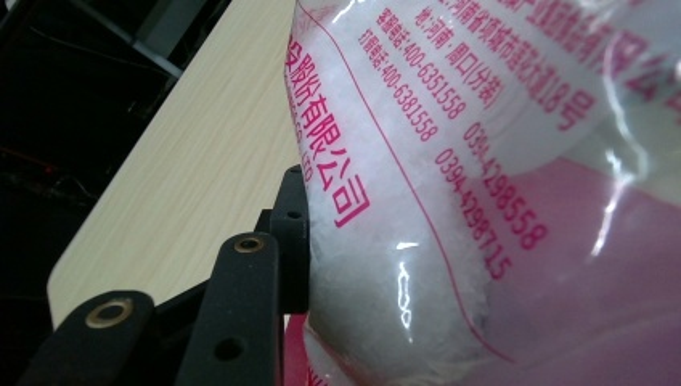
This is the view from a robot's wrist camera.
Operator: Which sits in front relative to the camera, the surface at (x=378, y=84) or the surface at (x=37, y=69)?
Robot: the surface at (x=378, y=84)
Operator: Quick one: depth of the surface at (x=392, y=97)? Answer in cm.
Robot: around 6.1 centimetres
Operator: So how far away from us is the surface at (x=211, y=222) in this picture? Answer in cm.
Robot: around 30.7 centimetres
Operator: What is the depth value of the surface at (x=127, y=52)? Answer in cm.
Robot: around 135.2 centimetres
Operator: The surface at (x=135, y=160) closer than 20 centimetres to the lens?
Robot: no
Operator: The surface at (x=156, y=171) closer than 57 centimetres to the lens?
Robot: yes
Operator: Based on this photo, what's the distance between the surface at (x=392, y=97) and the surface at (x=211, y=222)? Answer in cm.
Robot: around 27.8 centimetres
